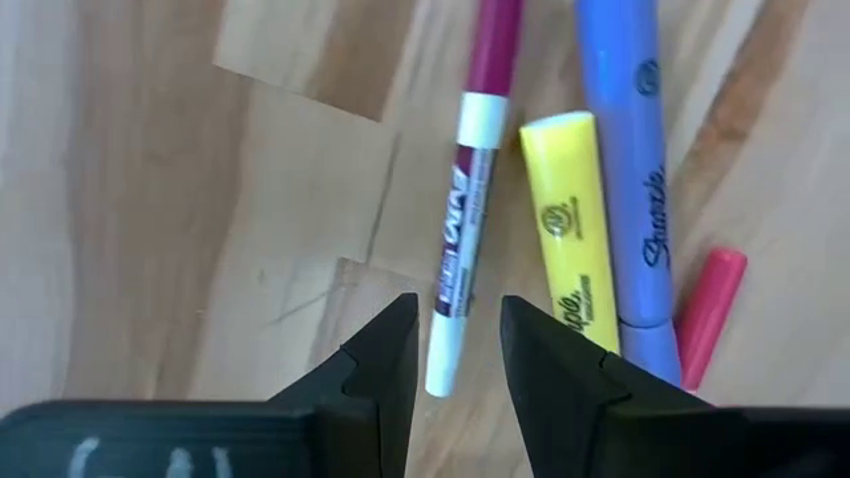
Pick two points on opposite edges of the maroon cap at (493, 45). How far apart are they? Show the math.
True size ≈ 1.1 cm
Edge pixels: (475, 42), (516, 49)
Size in pixels = √((516 - 475)² + (49 - 42)²) = 42 px
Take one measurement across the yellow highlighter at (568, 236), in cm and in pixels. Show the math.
True size ≈ 1.7 cm
Edge pixels: (540, 241), (606, 231)
Size in pixels = √((606 - 540)² + (241 - 231)²) = 67 px
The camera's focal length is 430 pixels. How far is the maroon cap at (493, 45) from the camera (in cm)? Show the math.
Distance = focal length · true size / size in pixels = 430 · 1.1 / 42 = 11.3 cm
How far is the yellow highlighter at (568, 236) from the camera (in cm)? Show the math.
Distance = focal length · true size / size in pixels = 430 · 1.7 / 67 = 10.9 cm
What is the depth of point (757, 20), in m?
0.117
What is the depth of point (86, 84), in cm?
10.7
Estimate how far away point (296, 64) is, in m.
0.110
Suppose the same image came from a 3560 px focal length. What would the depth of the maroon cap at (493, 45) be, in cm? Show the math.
Distance = focal length · true size / size in pixels = 3560 · 1.1 / 42 = 93.2 cm
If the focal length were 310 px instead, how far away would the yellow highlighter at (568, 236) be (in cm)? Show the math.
Distance = focal length · true size / size in pixels = 310 · 1.7 / 67 = 7.9 cm
